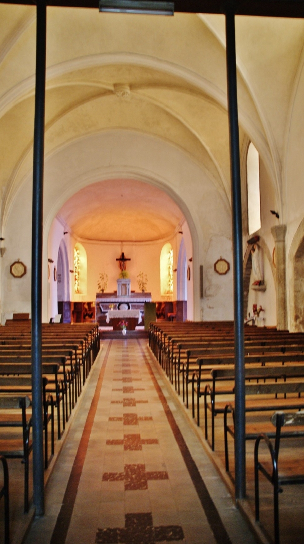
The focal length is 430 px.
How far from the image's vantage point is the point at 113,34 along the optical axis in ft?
30.9

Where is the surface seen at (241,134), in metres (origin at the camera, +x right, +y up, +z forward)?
(2.76, 4.27, 13.30)

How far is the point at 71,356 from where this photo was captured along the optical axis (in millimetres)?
5852

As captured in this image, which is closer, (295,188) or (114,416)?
(114,416)

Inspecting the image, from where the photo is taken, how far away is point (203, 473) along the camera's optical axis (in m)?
3.83

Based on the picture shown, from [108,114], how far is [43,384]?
11.4 meters

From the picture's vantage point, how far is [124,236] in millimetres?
24766

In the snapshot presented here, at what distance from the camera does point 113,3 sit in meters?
3.06

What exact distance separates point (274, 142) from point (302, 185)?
5.29 feet

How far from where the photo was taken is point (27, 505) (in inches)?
120

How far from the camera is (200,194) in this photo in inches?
585

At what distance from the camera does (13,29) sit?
28.0 ft

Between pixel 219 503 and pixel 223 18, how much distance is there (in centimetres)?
875

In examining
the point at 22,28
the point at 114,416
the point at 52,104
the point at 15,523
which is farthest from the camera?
the point at 52,104

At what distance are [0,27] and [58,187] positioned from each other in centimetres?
646

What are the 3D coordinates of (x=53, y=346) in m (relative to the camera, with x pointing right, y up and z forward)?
(-1.50, -1.14, 6.56)

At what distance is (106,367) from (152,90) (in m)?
7.70

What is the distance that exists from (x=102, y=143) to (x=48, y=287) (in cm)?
529

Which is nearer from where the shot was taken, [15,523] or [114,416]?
[15,523]

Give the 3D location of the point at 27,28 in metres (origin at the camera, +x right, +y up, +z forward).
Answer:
(-2.50, 4.87, 8.60)

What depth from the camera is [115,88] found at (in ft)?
38.3

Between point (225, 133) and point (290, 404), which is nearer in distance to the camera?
point (290, 404)

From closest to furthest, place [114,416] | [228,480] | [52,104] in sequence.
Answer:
[228,480] → [114,416] → [52,104]
